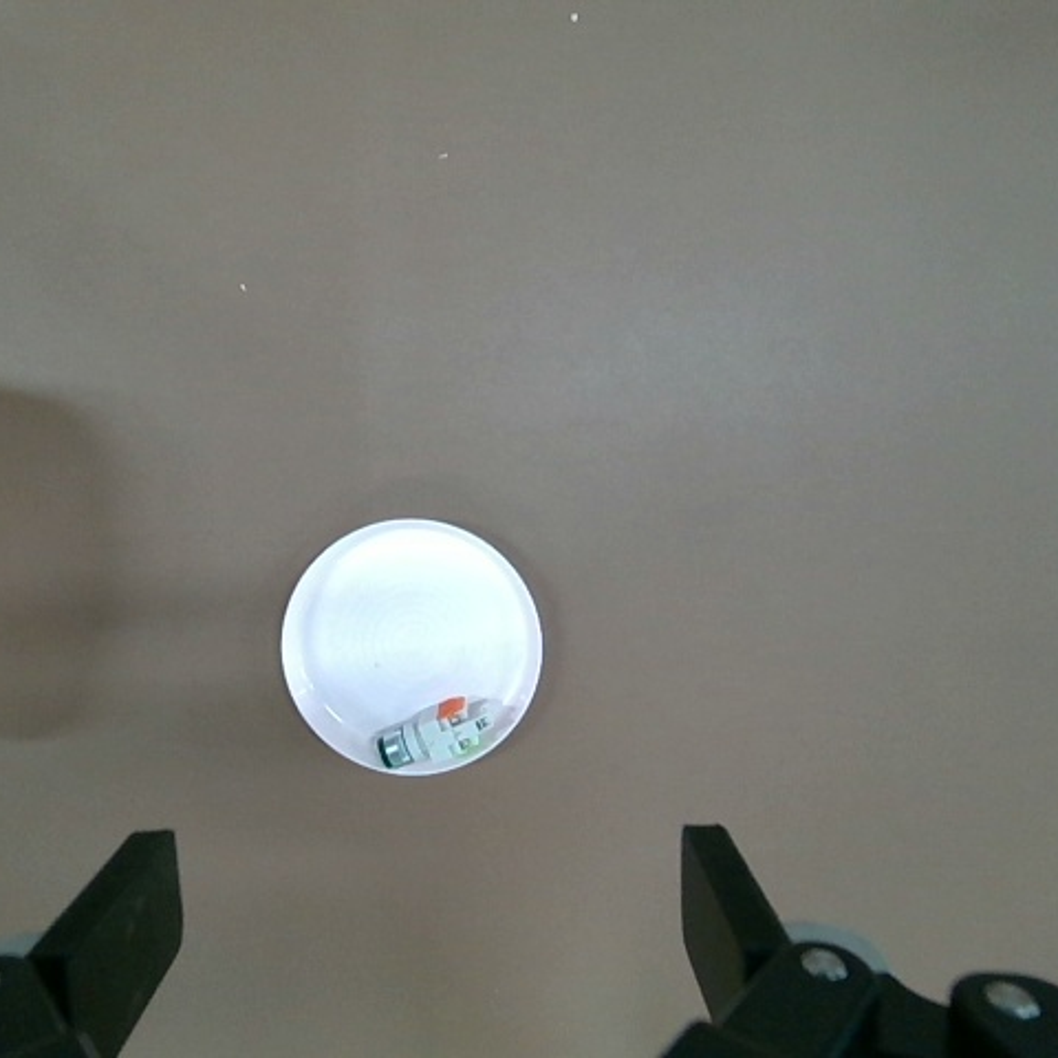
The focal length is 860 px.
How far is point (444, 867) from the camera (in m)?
0.63
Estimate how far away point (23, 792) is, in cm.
63.4
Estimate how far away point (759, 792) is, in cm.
62.4
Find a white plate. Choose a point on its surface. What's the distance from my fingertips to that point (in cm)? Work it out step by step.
Where the fingertips would meet: pixel (431, 843), depth ≈ 16.4 cm
White plate: pixel (411, 616), depth ≈ 61.3 cm
Ahead = object depth - fingertip depth = 61.3 - 16.4 = 44.9 cm
Right of the fingertips ≈ -4.4 cm
Down from the fingertips ≈ 0.0 cm
Distance = √(ahead² + right² + down²) = √(44.9² + (-4.4)² + 0.0²) = 45.1 cm
